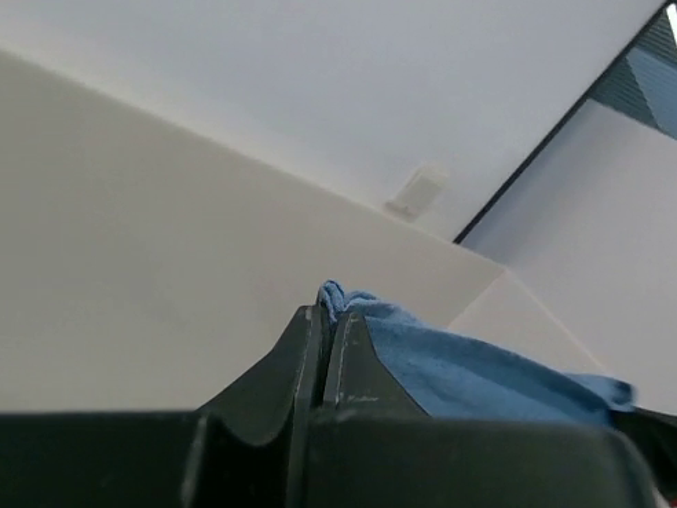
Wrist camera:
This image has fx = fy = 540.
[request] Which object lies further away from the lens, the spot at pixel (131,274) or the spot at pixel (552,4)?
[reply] spot at pixel (552,4)
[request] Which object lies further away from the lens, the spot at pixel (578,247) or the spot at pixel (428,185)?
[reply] spot at pixel (578,247)
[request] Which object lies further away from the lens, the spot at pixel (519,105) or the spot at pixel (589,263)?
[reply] spot at pixel (589,263)
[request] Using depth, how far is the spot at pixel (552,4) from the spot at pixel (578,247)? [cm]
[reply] 45.7
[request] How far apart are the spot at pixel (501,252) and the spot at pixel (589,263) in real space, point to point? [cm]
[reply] 17.9
